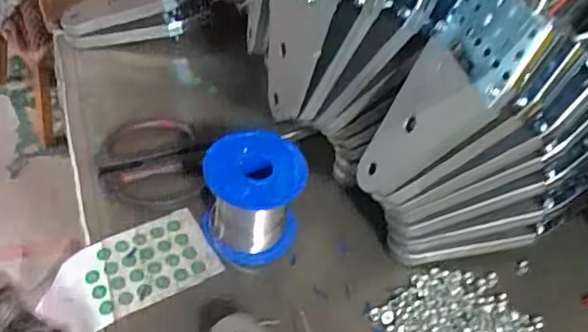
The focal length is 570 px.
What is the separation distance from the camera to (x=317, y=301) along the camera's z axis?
1.229 ft

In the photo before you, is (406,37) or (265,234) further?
(265,234)

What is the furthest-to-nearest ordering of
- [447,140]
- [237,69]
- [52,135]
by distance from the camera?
[52,135] > [237,69] > [447,140]

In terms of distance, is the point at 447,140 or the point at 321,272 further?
the point at 321,272

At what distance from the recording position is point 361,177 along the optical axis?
0.355m

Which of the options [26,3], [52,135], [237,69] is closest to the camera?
[237,69]

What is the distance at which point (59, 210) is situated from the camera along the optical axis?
1.447 metres

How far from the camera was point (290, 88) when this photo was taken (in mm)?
365

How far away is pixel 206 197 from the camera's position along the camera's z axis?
0.408m

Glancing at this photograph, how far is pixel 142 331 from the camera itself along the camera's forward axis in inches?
13.48

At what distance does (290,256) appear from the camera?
0.395 metres

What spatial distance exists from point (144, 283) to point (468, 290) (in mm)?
216

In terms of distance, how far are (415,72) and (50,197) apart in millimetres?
1337

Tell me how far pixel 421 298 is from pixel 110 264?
8.12 inches

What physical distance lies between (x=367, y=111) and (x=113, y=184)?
188 mm

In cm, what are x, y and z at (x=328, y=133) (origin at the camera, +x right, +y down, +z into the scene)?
(2.4, -2.2, 40.3)

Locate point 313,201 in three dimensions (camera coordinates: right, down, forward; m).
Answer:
(0.014, 0.026, 0.420)

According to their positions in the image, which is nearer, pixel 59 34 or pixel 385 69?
pixel 385 69

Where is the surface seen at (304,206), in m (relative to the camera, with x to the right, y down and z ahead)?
(0.007, 0.029, 0.414)

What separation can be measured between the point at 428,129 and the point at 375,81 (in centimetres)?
5.4

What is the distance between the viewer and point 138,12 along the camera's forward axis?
19.91 inches

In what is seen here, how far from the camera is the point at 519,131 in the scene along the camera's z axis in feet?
1.052
